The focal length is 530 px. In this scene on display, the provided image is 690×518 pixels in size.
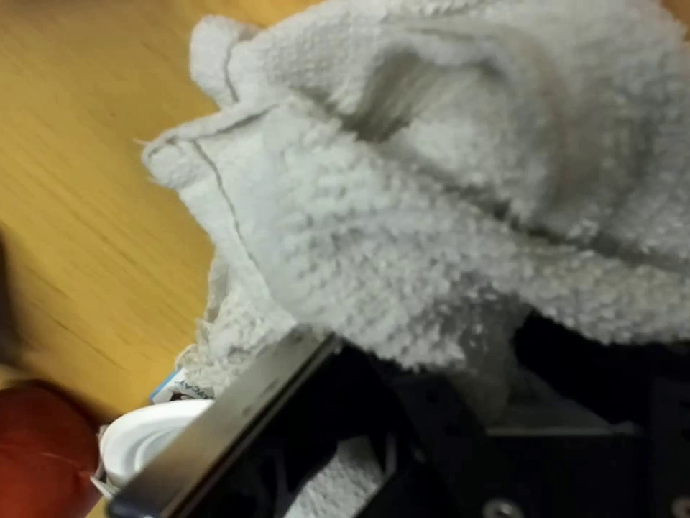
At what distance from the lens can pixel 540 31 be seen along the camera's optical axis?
9.8cm

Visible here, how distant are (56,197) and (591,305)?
180 mm

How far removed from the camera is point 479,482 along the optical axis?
0.072 meters

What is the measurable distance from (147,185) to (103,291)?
0.209 feet

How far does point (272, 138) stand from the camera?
11.0cm

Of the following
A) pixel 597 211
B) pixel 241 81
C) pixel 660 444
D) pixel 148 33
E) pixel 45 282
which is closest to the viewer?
pixel 660 444

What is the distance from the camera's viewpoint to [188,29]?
5.61 inches

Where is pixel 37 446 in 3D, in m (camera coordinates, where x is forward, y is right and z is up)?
(0.220, -0.122, -0.075)

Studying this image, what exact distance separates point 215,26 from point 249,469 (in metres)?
0.104

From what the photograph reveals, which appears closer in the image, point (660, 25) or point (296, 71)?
point (660, 25)

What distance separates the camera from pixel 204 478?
0.277ft

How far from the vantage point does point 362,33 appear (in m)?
0.109

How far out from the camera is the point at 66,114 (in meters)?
0.171

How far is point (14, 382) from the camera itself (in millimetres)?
285

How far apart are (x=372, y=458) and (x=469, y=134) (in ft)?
0.218

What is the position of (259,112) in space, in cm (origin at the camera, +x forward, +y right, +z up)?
(11.5, -1.8, 3.1)

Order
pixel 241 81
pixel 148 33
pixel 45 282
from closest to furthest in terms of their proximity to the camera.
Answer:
pixel 241 81 → pixel 148 33 → pixel 45 282

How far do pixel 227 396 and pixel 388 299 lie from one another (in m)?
0.037

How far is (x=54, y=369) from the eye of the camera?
0.874ft

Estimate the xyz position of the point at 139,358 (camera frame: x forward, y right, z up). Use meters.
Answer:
(0.241, -0.090, -0.044)

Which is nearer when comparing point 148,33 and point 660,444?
point 660,444

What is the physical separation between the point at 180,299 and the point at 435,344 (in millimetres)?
133
